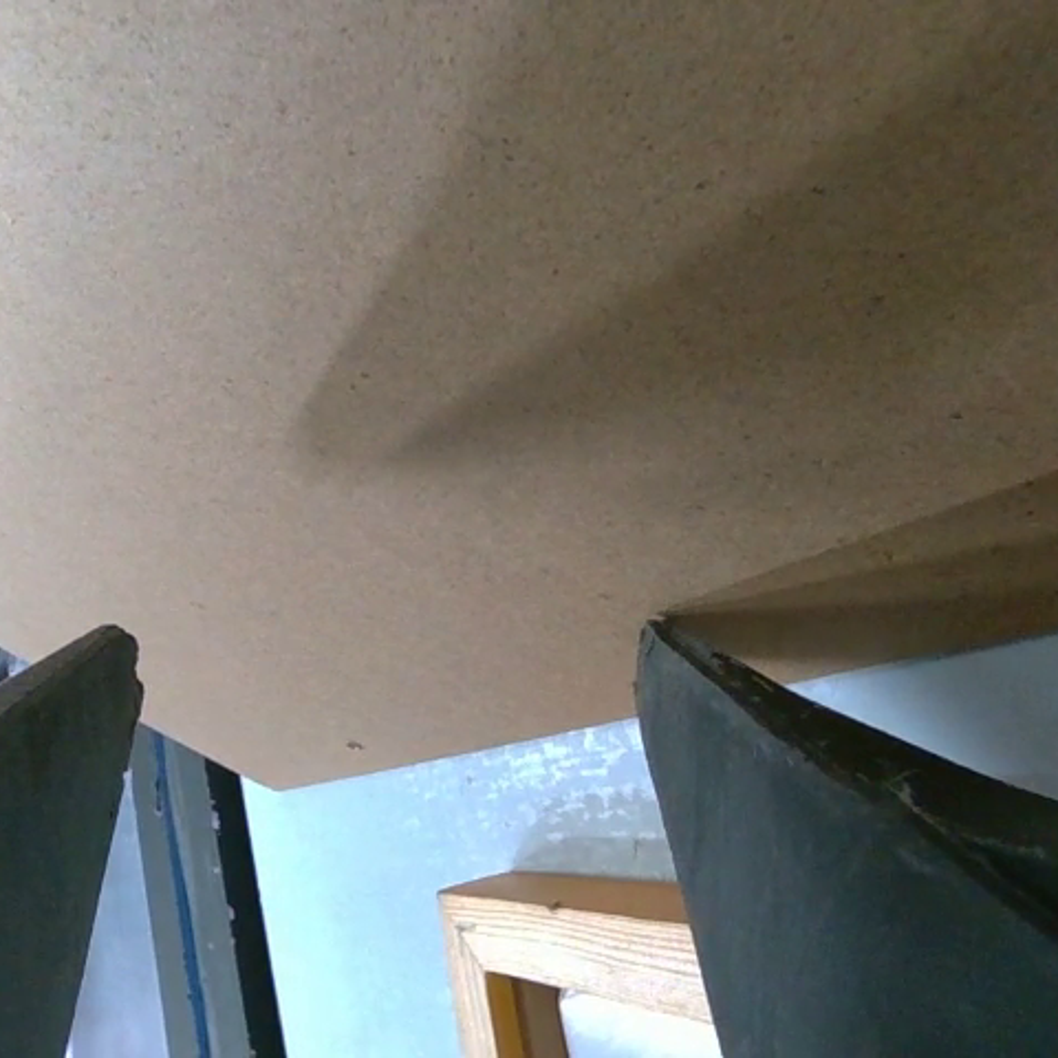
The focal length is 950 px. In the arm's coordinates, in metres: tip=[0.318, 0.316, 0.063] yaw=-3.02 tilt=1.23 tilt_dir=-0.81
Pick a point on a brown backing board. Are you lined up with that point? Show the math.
Brown backing board: at (351, 340)
Where the gripper would land, going straight down: (513, 630)
Error right in the picture ~ 0.022 m (as if seen from straight overhead; perspective puts the point's pixel left of the landing spot)
Error up in the picture ~ 0.042 m
Picture right, in the arm's axes = (cos(yaw), sin(yaw)) = (cos(-3.02), sin(-3.02)) = (-0.993, -0.121)
Picture up, in the arm's axes = (-sin(yaw), cos(yaw)) = (0.121, -0.993)
Move = error right * picture right + error up * picture up = 0.022 * (-0.993, -0.121) + 0.042 * (0.121, -0.993) = (-0.017, -0.044) m
Target = tip + move = (0.318, 0.316) + (-0.017, -0.044) = (0.301, 0.272) m
Length of the move = sqrt((-0.017)**2 + (-0.044)**2) = 0.047 m
Lined up (within 0.02 m)? 0.047 >= 0.02, so no
